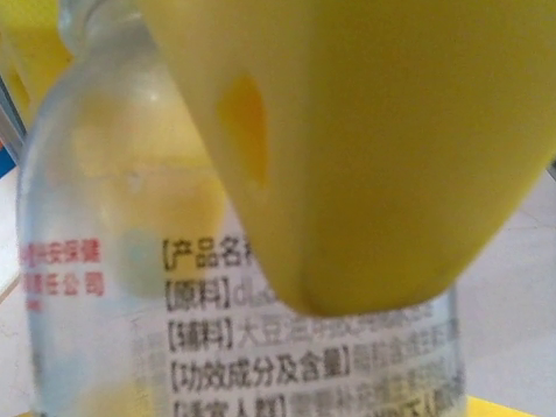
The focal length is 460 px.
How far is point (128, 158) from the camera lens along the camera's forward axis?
37 mm

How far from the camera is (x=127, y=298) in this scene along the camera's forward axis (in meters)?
0.037

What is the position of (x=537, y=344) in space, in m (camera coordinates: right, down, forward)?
(0.182, 0.095, 0.321)

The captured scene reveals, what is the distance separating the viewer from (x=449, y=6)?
0.086 feet

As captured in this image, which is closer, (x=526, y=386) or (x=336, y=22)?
(x=336, y=22)

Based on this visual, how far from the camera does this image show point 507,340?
33.1cm

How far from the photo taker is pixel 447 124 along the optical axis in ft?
0.092

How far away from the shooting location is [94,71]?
0.043m

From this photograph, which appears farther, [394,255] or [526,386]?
[526,386]

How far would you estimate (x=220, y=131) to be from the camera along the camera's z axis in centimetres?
3.2

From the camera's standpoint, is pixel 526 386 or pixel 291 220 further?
pixel 526 386

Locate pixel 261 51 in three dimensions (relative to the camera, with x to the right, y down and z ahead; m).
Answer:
(-0.001, -0.009, 0.027)

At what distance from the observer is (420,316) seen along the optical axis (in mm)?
39

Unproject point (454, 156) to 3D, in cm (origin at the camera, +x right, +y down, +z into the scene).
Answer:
(1.1, -0.3, 2.9)

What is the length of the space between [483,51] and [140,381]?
0.109ft

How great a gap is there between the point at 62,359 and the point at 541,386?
333mm

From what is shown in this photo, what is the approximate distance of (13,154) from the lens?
721 millimetres
